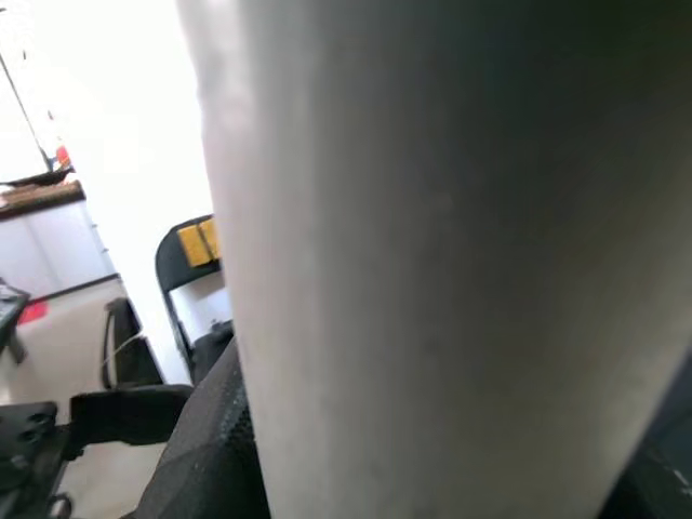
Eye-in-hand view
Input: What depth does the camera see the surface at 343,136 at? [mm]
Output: Estimated at 43mm.
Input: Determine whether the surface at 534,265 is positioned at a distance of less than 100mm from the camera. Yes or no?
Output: yes
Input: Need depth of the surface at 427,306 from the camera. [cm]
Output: The depth is 4.8cm.
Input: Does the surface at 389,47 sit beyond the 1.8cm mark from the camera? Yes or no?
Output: yes
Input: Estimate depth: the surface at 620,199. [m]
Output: Roughly 0.044m.
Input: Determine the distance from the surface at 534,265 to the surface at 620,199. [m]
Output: Around 0.010m.
